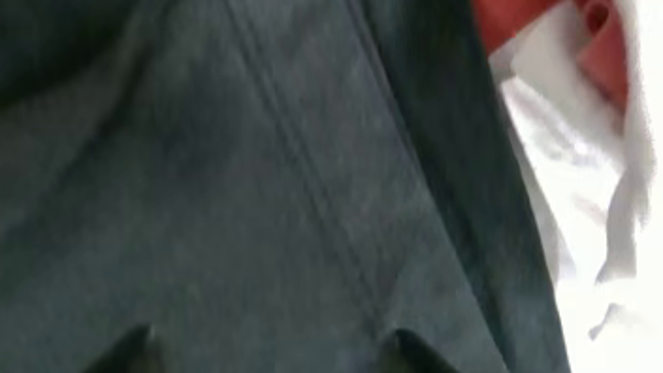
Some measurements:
1. Need depth of the point at (238, 227) from the camera. (Unit: inches) Round it. Spell it out.
six inches
2. Which is farther away in this picture, the point at (200, 31) or the point at (530, 275)?
the point at (530, 275)
3. Let me know the depth of the point at (434, 125). (Unit: inches) Round it. Spell it out.
six inches
4. Looking at this photo, what's the depth of the point at (98, 298), in inches? Round it. Spell it out.
six inches
5. Please report the distance between the lens and the point at (541, 364). (Unit: inches) Round it. Spell it out.
seven inches
